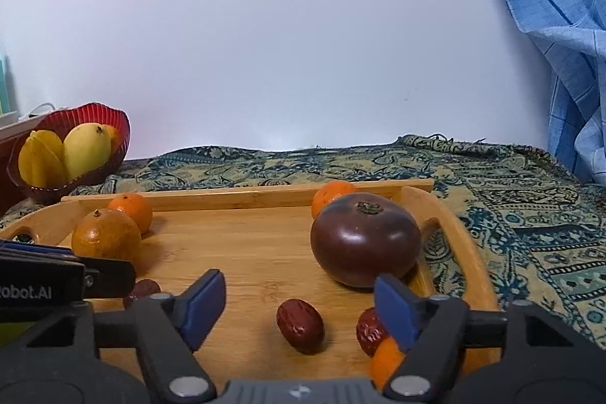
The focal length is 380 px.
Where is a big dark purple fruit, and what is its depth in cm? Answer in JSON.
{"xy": [365, 238], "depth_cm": 20.1}
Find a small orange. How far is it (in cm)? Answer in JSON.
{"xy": [385, 361], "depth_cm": 13.3}
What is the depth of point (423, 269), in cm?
21.5
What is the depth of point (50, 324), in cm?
7.1
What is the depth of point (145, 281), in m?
0.211
